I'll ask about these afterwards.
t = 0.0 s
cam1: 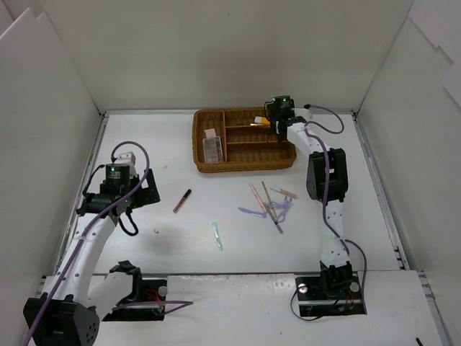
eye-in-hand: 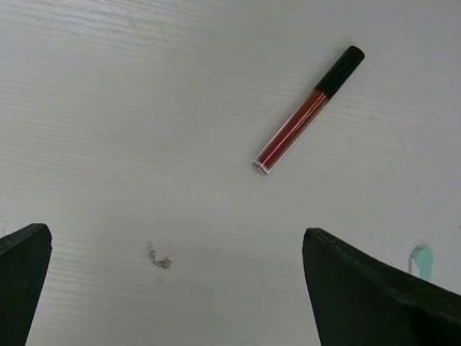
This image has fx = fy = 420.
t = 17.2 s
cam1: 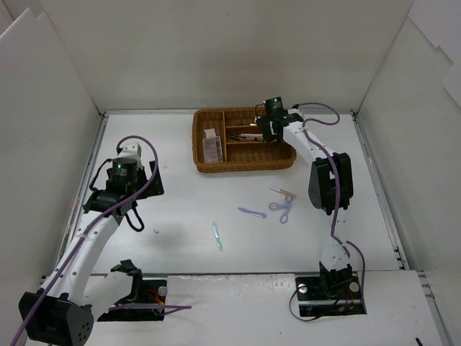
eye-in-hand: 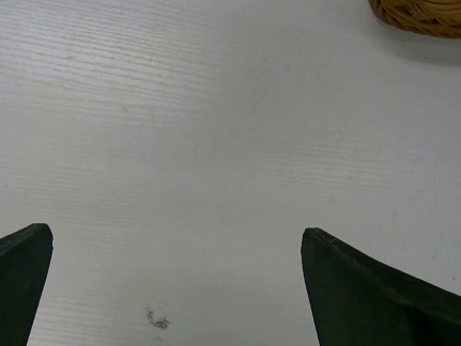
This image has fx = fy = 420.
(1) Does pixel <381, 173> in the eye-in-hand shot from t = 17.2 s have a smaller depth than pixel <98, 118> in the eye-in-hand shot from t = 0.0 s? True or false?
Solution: False.
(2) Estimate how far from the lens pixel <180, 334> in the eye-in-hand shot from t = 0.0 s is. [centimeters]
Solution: 29.8 centimetres.
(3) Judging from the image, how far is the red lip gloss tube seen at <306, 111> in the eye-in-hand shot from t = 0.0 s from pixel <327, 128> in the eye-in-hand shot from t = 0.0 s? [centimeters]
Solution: 2.5 centimetres.
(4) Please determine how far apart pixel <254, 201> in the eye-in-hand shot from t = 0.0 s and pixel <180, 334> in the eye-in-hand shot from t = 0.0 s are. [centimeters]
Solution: 11.1 centimetres.
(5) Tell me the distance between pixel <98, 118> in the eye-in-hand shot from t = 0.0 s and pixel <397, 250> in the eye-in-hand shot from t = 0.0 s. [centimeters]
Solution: 24.3 centimetres.
